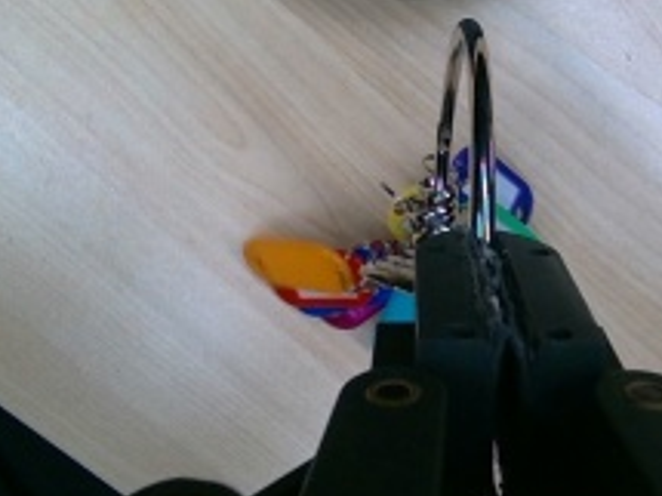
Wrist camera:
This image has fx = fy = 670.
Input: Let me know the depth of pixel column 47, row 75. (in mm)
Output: 251 mm
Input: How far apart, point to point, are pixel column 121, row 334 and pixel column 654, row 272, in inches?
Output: 8.2 in
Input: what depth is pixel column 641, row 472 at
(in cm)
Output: 5.7 cm
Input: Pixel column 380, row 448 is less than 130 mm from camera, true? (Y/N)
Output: Y
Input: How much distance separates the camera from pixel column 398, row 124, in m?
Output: 0.250 m
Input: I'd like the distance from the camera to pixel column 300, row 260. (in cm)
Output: 24.9 cm
